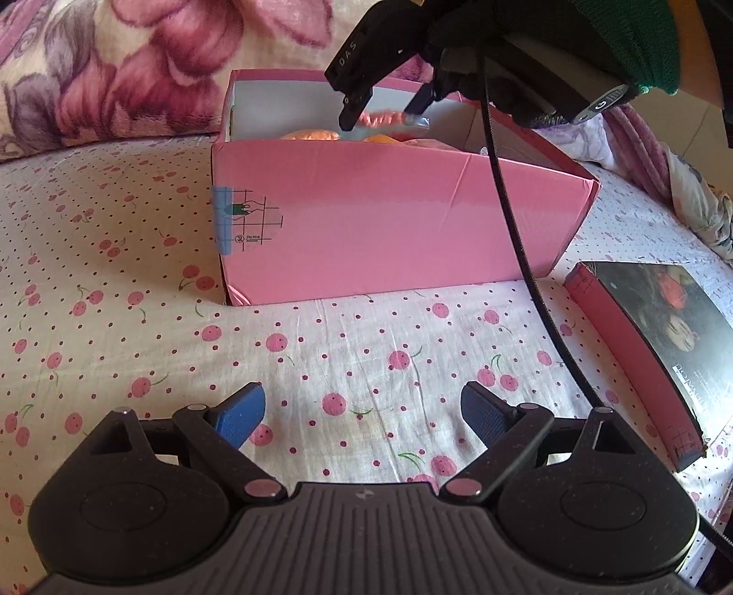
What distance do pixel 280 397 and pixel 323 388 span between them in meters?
0.023

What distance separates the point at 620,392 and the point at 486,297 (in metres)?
0.132

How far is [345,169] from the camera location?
154 mm

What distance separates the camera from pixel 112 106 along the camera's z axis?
0.998 feet

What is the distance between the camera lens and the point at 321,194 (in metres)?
0.161

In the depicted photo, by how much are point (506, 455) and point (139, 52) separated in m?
0.526

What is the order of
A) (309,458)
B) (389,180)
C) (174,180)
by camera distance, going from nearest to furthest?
(309,458)
(389,180)
(174,180)

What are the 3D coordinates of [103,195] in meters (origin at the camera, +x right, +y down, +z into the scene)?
(-0.262, -0.111, 0.259)

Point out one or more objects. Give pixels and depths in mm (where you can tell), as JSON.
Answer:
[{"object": "bed sheet", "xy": [114, 274], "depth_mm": 199}, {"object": "book", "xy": [664, 321]}, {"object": "pink box", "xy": [389, 219], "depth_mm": 185}]

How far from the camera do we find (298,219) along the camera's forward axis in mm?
168

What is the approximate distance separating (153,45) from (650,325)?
0.621 metres

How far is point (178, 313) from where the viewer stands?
189mm

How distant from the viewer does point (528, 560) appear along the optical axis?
0.039 metres

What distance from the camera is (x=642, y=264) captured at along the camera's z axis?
28.8 cm

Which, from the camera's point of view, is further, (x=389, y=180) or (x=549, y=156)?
(x=549, y=156)

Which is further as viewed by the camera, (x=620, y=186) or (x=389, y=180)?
(x=620, y=186)

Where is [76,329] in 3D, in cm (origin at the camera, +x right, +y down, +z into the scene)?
(-18.3, 1.6, 16.2)

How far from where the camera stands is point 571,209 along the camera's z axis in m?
0.223
